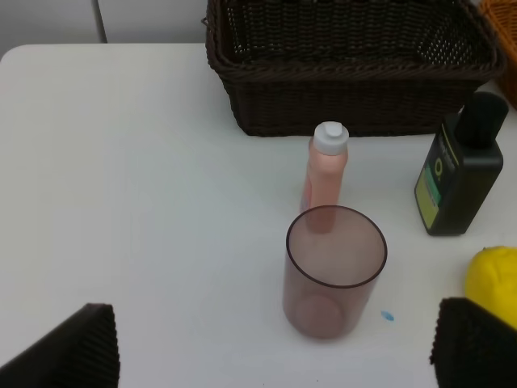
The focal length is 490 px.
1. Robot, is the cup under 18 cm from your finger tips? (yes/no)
No
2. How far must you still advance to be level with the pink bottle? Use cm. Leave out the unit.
27.5
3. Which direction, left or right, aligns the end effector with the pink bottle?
right
